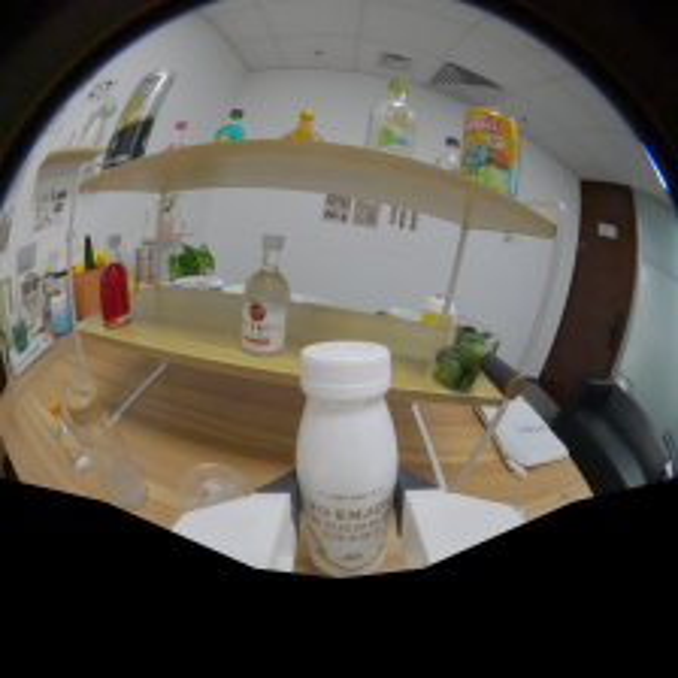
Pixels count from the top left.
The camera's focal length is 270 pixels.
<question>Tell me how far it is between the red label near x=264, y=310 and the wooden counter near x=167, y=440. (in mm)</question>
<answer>Around 247 mm.</answer>
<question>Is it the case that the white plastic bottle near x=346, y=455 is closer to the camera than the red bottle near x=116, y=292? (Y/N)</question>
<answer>Y.</answer>
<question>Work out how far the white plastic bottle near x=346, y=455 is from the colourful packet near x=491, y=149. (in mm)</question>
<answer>Around 235 mm.</answer>
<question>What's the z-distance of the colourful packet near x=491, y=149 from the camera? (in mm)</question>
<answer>Around 140 mm.</answer>
